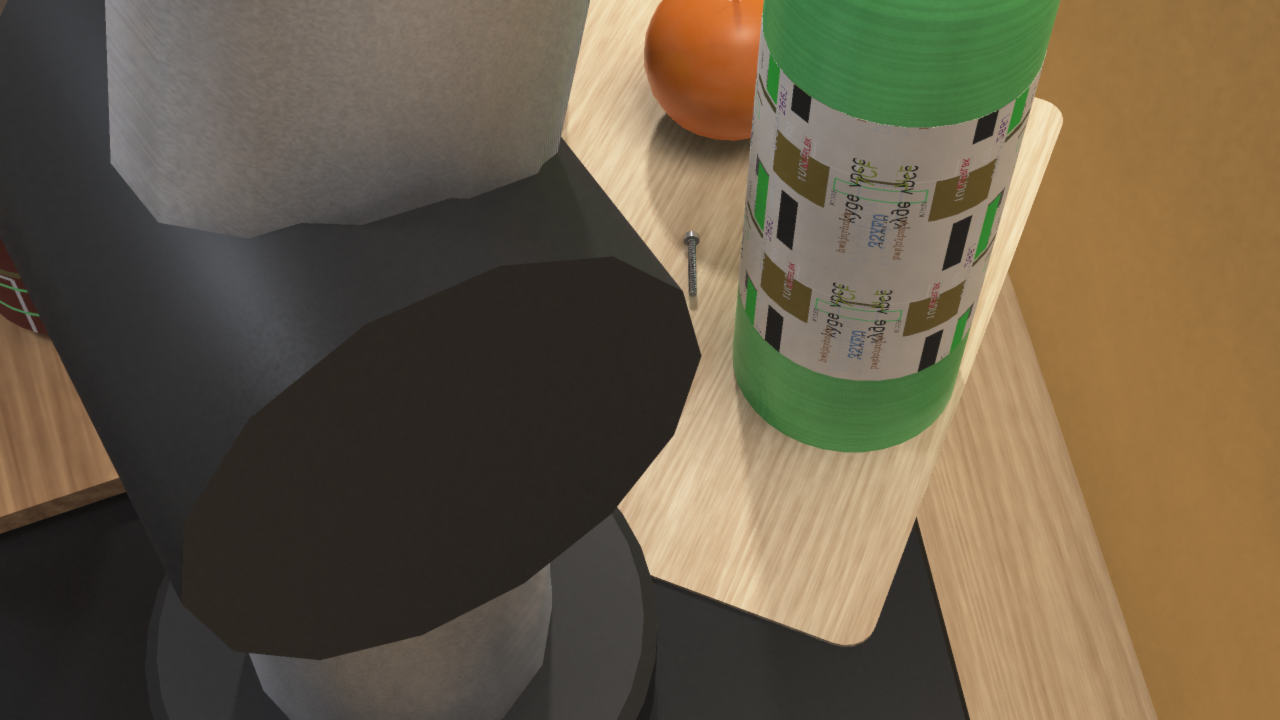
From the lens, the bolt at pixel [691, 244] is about 59.5 cm away.
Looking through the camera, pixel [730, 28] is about 58.7 cm away.
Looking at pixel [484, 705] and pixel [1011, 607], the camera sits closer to pixel [484, 705].
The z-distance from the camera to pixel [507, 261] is 28.1 cm.
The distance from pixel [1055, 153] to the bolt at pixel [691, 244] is 87.3 cm.
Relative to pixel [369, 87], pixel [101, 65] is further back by 5.3 cm.
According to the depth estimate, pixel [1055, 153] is 139.5 cm from the camera.
